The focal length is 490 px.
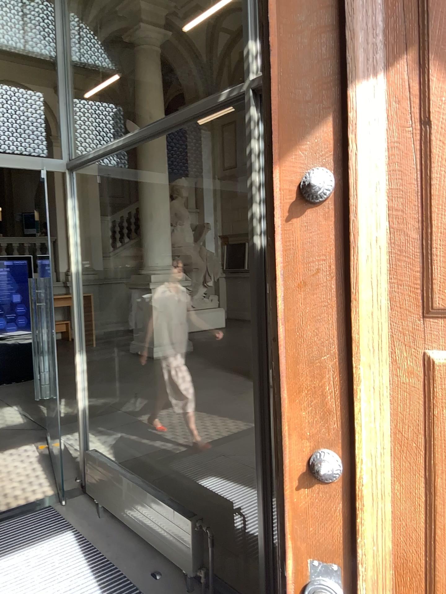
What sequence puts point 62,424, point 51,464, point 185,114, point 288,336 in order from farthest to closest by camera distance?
point 62,424, point 51,464, point 185,114, point 288,336

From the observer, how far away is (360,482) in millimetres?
889

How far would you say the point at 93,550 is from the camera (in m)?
2.82

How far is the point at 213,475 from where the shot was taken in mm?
3770

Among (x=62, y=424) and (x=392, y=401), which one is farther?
(x=62, y=424)

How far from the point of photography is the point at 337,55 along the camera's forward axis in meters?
0.86

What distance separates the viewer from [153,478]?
2.97m

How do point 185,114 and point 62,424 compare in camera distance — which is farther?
point 62,424

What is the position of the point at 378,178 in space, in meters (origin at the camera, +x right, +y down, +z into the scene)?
(0.27, -0.19, 0.86)

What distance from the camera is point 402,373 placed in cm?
87

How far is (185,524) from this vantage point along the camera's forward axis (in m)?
2.46

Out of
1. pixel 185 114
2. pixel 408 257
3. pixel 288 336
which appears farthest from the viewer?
pixel 185 114

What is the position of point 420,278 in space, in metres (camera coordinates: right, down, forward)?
(0.34, -0.02, 0.84)

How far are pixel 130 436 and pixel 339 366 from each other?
13.1ft

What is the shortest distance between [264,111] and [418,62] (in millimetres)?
295

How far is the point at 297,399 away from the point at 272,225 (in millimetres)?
341

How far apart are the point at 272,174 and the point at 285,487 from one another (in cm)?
62

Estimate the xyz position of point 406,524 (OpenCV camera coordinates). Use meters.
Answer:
(0.33, 0.42, 0.89)

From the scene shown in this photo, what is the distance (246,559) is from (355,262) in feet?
7.70

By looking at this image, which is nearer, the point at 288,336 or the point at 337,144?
the point at 337,144

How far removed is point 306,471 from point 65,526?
8.77 feet

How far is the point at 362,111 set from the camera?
85 cm

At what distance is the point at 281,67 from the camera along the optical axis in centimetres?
90
